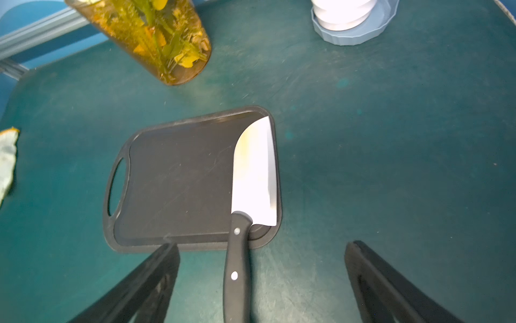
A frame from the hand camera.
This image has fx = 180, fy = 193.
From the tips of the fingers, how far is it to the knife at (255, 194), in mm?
170
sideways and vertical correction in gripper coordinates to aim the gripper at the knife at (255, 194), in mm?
4 left / 77 down
